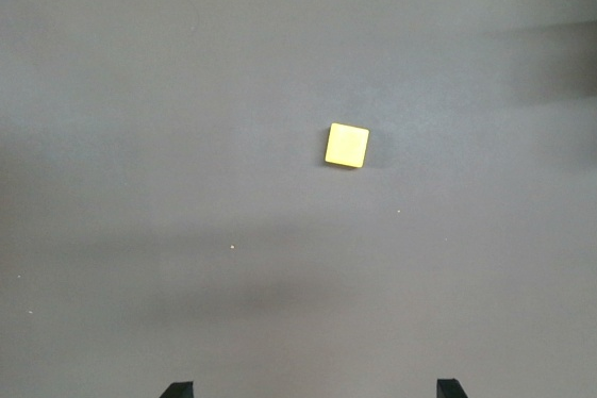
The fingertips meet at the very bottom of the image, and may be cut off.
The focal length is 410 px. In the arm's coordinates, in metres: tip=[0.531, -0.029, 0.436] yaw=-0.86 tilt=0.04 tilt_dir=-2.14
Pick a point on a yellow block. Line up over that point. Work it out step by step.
Yellow block: at (346, 148)
Spot straight below the gripper: (328, 231)
Gap right in the image ≈ 0.025 m
Gap up in the image ≈ 0.115 m
Image right, in the arm's axes = (cos(yaw), sin(yaw)) = (cos(-0.86), sin(-0.86)) = (0.652, -0.758)
Image up, in the arm's axes = (-sin(yaw), cos(yaw)) = (0.758, 0.652)
Move = gap right × image right + gap up × image up = 0.025 × (0.652, -0.758) + 0.115 × (0.758, 0.652) = (0.103, 0.056) m
Goal = tip + move = (0.531, -0.029) + (0.103, 0.056) = (0.634, 0.027) m
Length of the move = √(0.103² + 0.056²) = 0.117 m
Lined up before the move (within 0.02 m)? 0.117 ≥ 0.02, so no
